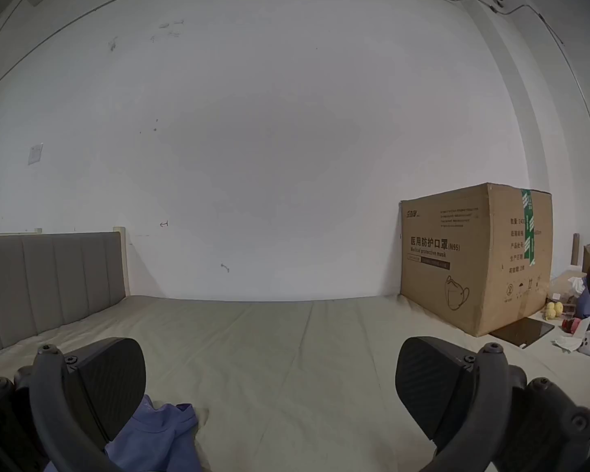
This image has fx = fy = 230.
(1) whats closer to the camera the spot at (263, 176) or the spot at (371, 384)
Solution: spot at (371, 384)
(2) Depth to the spot at (93, 227), please. I need it in millimeters. No need to be exact. Number only.
Solution: 1035
(3) Which one is farther, camera-wise: the spot at (168, 324) or the spot at (249, 114)?
Solution: spot at (249, 114)
